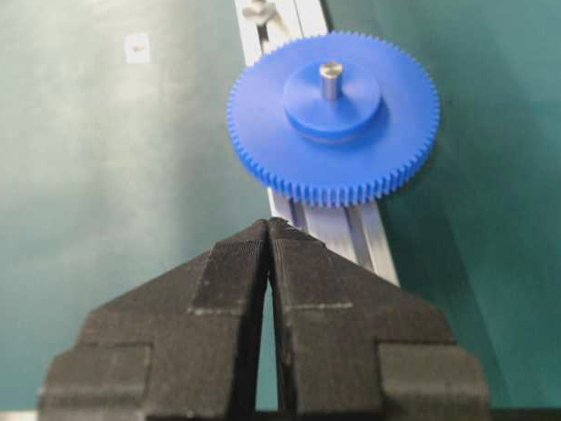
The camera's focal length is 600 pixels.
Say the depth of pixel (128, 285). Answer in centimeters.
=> Roughly 34.9 centimeters
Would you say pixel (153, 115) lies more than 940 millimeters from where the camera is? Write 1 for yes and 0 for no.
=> 0
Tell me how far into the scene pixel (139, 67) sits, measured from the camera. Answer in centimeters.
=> Roughly 44.4 centimeters
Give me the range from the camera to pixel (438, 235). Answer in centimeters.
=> Roughly 34.8 centimeters
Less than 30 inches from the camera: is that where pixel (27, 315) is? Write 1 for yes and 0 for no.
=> 1
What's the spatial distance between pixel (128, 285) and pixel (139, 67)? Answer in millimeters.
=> Roughly 179 millimeters
